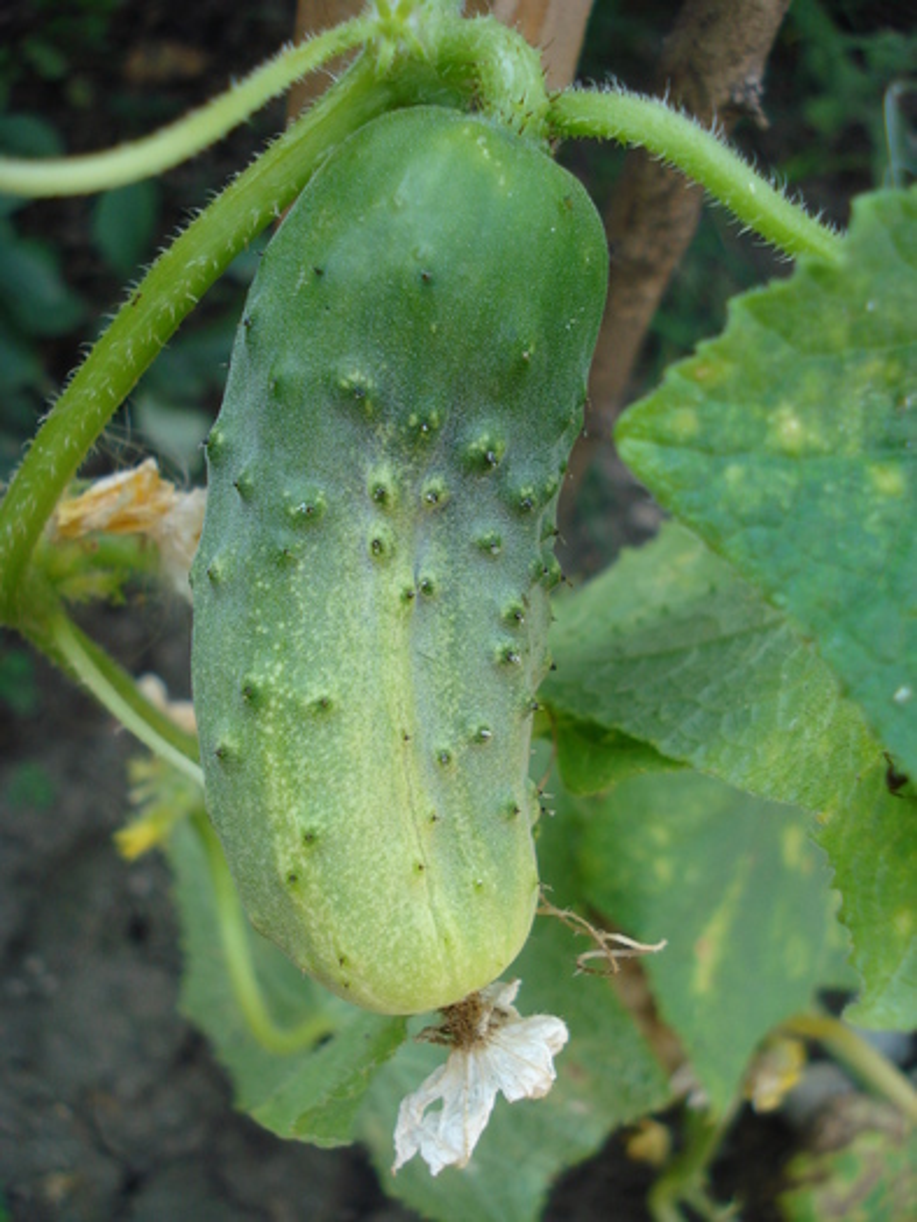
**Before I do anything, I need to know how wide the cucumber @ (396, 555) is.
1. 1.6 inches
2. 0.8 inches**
1.

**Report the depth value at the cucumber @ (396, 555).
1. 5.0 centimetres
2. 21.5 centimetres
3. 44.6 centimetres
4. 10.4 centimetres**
2.

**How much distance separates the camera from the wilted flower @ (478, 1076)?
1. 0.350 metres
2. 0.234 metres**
2.

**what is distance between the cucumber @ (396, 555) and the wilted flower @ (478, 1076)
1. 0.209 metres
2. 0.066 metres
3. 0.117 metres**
2.

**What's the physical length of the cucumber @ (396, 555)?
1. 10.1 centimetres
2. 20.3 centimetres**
1.

